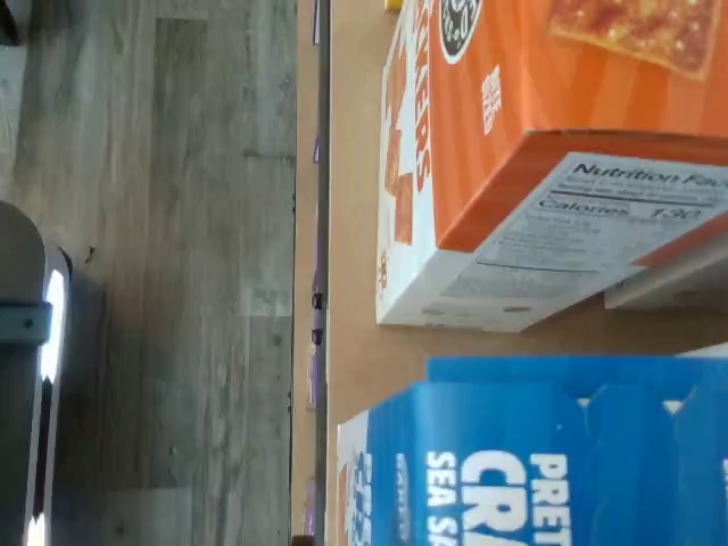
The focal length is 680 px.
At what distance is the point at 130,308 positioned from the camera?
103.0 centimetres

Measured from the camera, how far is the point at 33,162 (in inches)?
41.74

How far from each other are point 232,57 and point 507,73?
3.586ft

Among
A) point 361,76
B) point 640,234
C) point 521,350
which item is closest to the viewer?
point 640,234

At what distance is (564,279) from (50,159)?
3.354ft

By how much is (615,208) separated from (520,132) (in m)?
0.045

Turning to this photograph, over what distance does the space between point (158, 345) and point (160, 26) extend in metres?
0.534

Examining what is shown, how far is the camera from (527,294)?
256 mm

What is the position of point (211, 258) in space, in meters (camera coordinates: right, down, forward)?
(-0.253, -0.042, 1.067)

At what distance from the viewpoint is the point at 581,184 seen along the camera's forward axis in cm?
15.7

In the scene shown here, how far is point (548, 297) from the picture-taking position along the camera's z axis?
0.261 m

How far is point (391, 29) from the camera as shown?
37.6 centimetres

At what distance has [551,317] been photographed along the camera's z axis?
1.132ft

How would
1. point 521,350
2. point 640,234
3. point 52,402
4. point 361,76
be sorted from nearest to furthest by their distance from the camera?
point 640,234 < point 521,350 < point 361,76 < point 52,402

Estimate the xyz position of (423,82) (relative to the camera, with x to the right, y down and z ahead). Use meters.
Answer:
(0.017, -0.069, 0.233)

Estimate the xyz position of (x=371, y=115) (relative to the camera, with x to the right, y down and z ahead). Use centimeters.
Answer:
(-0.1, -9.0, 36.2)

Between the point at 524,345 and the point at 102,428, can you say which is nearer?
the point at 524,345

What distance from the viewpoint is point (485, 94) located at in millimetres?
162

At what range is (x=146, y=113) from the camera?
1.107 meters

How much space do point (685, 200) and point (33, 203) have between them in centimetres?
106.5

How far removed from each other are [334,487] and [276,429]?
0.727 metres

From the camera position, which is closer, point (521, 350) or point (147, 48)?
point (521, 350)

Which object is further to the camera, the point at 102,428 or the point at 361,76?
the point at 102,428
